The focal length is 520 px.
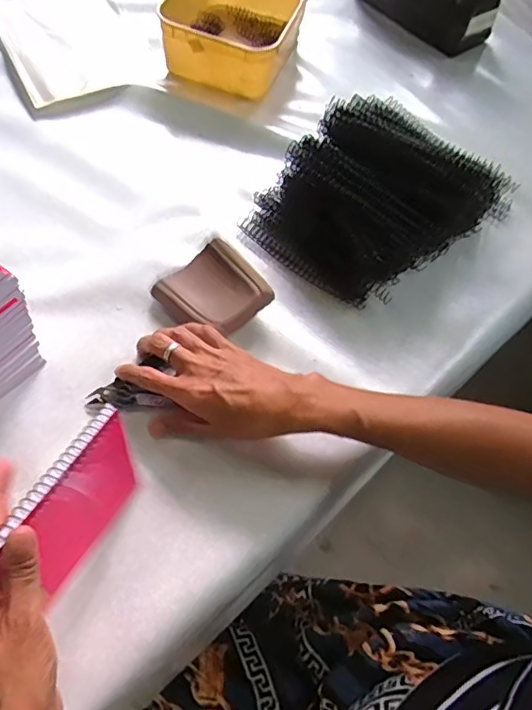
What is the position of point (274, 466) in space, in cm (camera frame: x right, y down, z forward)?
(0.6, 9.2, 42.7)

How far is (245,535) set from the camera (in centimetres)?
39.1

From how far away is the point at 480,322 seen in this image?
0.529m

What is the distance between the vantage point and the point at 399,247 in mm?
489

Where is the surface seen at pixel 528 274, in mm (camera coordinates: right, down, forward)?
(272, -83, 575)

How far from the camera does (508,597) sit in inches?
46.23

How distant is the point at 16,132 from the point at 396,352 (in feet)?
1.655

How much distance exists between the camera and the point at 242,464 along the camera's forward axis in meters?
0.424

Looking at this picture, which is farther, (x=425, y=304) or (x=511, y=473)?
(x=425, y=304)

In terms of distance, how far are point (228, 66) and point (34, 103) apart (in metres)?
0.242

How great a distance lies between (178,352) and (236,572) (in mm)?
174

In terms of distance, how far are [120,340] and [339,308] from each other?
0.691 ft

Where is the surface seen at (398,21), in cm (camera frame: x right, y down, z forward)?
(19.1, -48.7, 79.9)

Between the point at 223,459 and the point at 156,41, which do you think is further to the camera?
the point at 156,41

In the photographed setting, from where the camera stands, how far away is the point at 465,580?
1.198m

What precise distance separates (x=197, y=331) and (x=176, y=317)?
1.92 inches

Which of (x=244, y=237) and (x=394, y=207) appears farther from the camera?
(x=244, y=237)

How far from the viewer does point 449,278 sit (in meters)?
0.554

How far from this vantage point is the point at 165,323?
488 millimetres

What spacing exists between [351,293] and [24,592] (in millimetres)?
385

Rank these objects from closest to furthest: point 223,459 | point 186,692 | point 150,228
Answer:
point 223,459
point 186,692
point 150,228

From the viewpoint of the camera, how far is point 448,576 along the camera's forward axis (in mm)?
1205

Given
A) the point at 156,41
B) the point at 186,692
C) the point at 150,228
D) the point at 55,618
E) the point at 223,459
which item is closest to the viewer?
the point at 55,618
